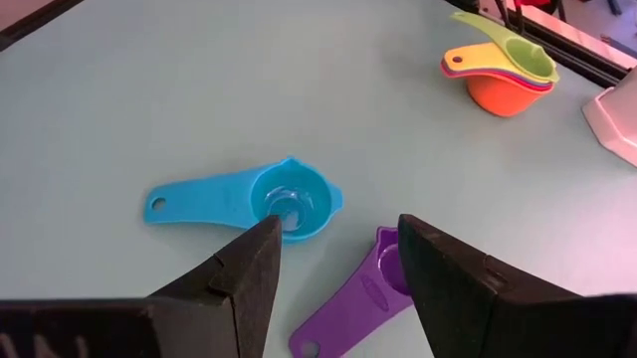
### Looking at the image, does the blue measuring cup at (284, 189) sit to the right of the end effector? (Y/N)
N.

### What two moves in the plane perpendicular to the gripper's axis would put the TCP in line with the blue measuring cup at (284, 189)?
3.7 cm to the left and 3.9 cm down.

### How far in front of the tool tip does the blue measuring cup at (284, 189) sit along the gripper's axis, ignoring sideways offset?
Approx. 13.7 cm.

